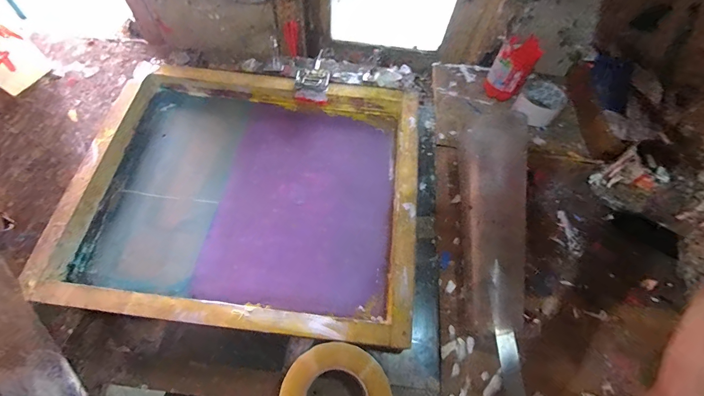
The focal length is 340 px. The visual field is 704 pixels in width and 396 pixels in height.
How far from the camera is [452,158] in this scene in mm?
656

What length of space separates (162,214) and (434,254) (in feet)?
1.50

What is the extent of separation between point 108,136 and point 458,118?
0.64m

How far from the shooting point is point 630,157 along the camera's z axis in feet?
1.90

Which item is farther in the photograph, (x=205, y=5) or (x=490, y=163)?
(x=205, y=5)

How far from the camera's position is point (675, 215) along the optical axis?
599mm

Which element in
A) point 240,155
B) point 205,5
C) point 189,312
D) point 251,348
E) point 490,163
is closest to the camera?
point 189,312

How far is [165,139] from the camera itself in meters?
0.63

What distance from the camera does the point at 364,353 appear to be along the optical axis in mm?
450

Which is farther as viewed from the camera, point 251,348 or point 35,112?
point 35,112

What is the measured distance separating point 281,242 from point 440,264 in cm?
26.3

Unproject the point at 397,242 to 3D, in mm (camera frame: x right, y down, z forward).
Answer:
(70, 69, 534)

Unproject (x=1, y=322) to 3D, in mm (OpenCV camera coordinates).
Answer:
(-469, 167, 447)

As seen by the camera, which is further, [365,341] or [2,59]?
[2,59]

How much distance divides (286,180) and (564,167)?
514mm

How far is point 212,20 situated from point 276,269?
0.58 metres

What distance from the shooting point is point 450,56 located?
2.769 ft

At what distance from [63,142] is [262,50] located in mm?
449

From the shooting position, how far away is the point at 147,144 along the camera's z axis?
0.62 meters

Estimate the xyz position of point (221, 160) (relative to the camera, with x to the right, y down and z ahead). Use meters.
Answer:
(-0.238, -0.068, 0.616)

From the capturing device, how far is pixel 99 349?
1.577ft

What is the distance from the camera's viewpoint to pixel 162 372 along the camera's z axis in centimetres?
47.1

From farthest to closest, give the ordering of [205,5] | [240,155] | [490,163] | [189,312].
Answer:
[205,5], [240,155], [490,163], [189,312]
